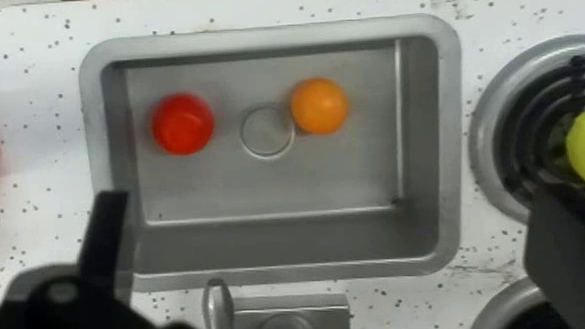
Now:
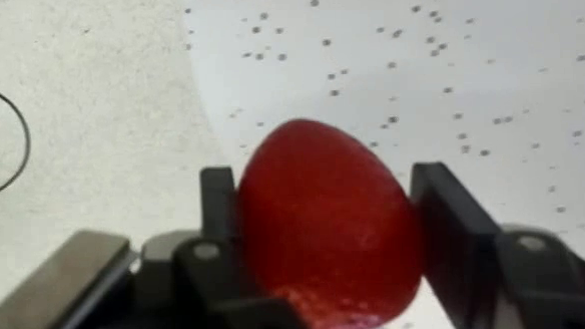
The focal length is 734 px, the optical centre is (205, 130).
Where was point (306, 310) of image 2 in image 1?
moved
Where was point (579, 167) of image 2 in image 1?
out of view
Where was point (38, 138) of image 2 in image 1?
out of view
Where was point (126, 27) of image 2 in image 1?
out of view
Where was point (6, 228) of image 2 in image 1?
out of view
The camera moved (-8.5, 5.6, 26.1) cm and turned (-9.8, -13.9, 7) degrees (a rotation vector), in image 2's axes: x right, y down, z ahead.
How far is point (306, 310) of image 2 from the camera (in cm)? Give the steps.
Same point in image 1: it moved, so can't triangulate
Depth ≈ 15.0 cm
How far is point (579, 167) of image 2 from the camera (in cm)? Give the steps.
Same point in image 1: out of view, so can't triangulate
Depth ≈ 31.0 cm
